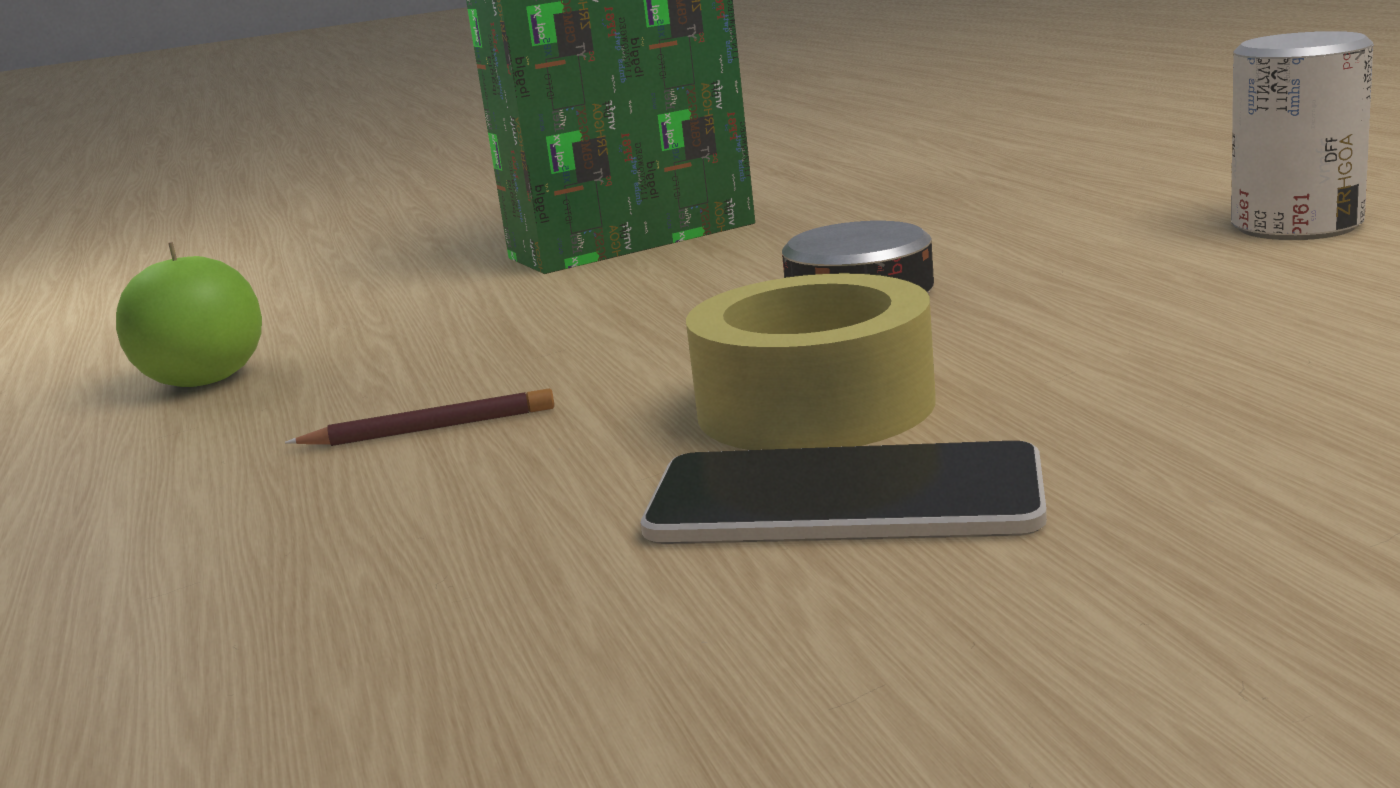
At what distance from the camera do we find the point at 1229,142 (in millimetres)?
1087

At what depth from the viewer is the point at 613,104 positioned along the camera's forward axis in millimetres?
932

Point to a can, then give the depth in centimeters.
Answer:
(1300, 134), 78.7 centimeters

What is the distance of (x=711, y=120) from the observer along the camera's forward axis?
3.185 feet

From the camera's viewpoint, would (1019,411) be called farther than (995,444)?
Yes

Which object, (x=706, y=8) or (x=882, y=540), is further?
(x=706, y=8)

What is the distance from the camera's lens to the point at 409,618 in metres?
0.493

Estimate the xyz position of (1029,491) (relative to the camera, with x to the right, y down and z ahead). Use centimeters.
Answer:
(12.2, 3.6, 51.4)

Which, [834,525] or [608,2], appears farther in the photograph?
[608,2]

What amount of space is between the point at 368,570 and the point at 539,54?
1.524ft

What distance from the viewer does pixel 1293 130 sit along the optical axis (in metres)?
0.788

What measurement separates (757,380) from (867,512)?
98 millimetres

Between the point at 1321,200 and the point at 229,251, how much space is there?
80.8 centimetres

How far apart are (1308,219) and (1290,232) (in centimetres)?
1.2

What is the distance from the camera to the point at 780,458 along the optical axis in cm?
57.0

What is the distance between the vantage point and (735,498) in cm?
53.8

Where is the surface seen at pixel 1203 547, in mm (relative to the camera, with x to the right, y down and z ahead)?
(172, 52, 476)

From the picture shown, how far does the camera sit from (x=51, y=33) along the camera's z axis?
3645 millimetres
